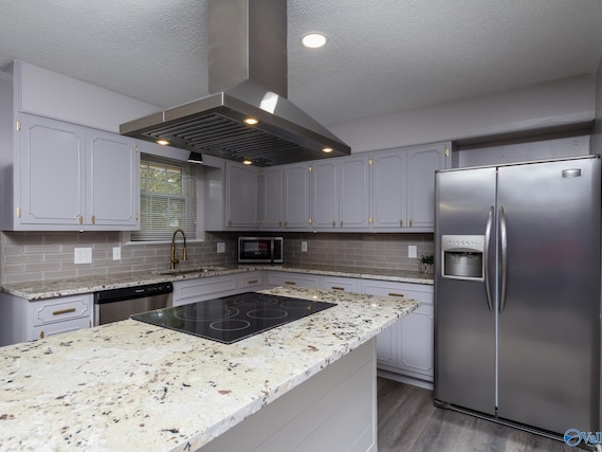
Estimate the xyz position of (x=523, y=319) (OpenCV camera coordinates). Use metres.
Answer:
(1.50, 0.63, 2.42)

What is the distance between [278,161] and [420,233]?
2126 millimetres

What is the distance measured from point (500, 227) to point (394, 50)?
1392 mm

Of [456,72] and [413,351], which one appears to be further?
[413,351]

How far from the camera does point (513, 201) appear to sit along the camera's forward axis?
246cm

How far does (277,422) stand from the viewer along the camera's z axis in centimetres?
126

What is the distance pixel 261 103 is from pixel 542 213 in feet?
6.74

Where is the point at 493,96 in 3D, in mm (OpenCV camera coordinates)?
(1610, -1082, 2992)

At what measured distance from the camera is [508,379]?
247 centimetres

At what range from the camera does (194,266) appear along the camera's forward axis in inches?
155

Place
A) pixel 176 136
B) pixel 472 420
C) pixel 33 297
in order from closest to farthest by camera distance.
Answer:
1. pixel 176 136
2. pixel 33 297
3. pixel 472 420

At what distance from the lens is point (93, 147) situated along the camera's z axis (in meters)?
2.79

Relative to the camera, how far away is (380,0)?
1765 mm

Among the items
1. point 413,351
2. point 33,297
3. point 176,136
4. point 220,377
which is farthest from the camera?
point 413,351

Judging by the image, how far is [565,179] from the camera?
7.52 ft

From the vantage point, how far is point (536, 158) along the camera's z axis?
10.3 ft

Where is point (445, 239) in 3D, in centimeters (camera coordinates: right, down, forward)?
(110, 11, 271)

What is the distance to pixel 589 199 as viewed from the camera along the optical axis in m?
2.23

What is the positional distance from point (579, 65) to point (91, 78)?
3539mm

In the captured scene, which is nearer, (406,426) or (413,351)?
(406,426)

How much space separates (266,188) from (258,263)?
3.07 ft

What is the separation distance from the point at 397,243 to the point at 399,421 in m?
1.76

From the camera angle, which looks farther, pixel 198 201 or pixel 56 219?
pixel 198 201
